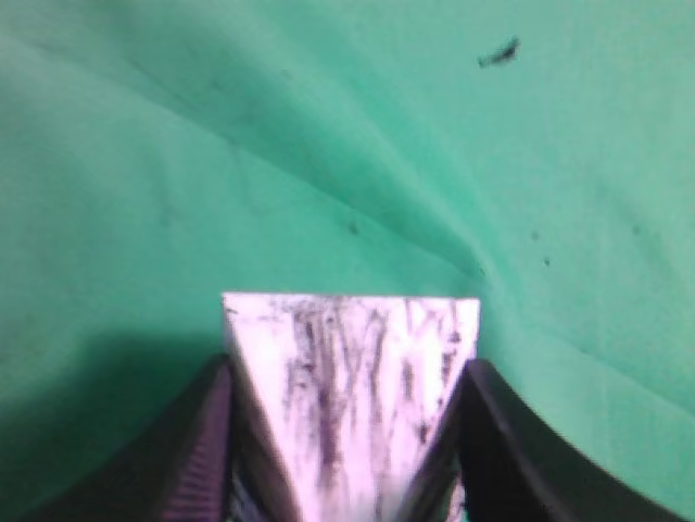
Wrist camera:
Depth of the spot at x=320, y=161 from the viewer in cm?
About 22.8 centimeters

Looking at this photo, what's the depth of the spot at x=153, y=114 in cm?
About 22.3 centimeters

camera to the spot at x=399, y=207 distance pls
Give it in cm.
About 23.1 centimeters

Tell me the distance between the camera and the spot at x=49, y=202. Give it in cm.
About 22.4 centimeters

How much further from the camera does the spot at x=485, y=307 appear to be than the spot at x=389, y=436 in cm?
About 12.5 centimeters

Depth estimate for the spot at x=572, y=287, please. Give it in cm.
About 23.8 centimeters

